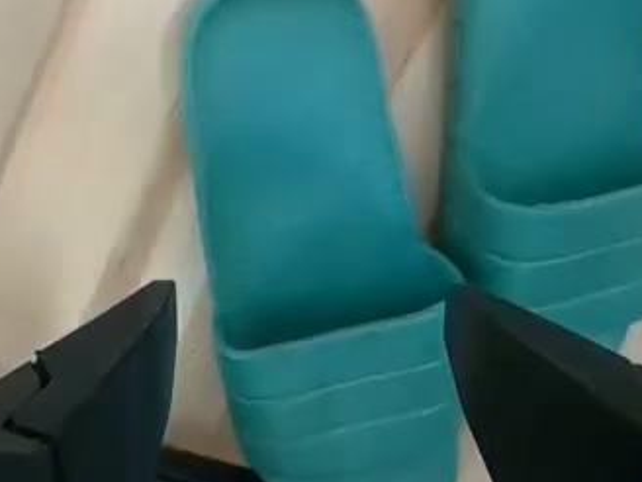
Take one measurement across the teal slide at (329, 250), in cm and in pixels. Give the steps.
Real size: about 9.2 cm
Opposite edges: (208, 267), (422, 238)
Apparent size = sqrt((422 - 208)^2 + (267 - 238)^2) = 216 px
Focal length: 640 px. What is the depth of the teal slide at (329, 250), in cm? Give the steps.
Depth = focal length * real size / apparent size = 640 * 9.2 / 216 = 27.3 cm
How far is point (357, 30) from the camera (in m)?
0.25
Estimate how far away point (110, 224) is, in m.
0.28
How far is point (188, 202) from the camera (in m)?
0.28
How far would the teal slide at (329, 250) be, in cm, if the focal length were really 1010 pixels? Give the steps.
Depth = focal length * real size / apparent size = 1010 * 9.2 / 216 = 43.0 cm
